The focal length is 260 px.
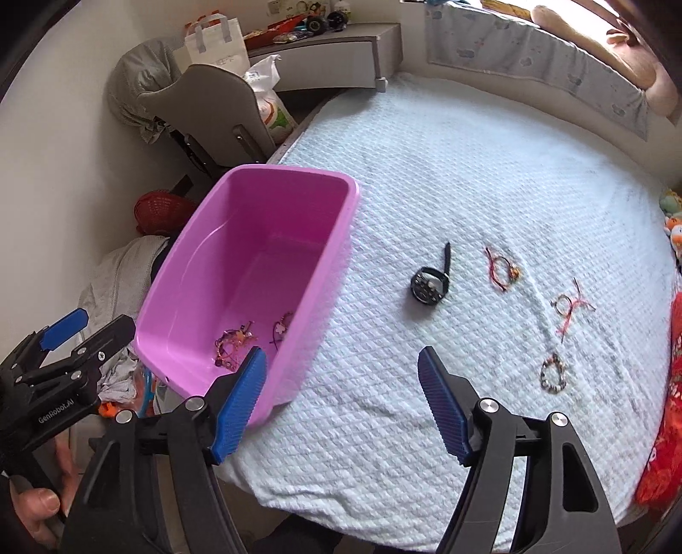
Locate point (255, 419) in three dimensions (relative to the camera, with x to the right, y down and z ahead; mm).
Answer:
(-89, 132, 236)

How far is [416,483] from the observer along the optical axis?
1.079ft

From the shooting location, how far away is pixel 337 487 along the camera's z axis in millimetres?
339

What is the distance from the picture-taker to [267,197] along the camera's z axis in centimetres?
44.2

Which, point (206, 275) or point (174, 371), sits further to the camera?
point (206, 275)

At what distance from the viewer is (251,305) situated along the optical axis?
1.621 ft

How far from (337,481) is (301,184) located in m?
0.485

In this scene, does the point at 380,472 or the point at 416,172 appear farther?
the point at 416,172

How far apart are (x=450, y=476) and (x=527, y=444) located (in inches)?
14.96

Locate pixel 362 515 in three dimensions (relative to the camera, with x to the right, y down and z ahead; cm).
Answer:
(3.3, 36.9, 31.3)

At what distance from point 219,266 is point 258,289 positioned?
93 mm

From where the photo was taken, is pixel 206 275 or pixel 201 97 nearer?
pixel 206 275

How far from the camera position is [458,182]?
0.552m

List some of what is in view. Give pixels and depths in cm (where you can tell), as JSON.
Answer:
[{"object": "pale blue bedspread", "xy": [426, 179], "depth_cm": 56.6}, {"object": "pink string bracelet", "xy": [569, 309]}, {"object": "beaded bracelet", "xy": [553, 374]}, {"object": "black watch", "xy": [431, 283], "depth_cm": 41.7}, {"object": "red cord bracelet", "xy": [501, 269]}]

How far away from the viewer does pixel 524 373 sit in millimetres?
367

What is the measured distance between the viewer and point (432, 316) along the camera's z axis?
1.446 ft

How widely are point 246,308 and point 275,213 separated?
0.633ft

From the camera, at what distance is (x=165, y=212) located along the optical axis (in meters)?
0.843
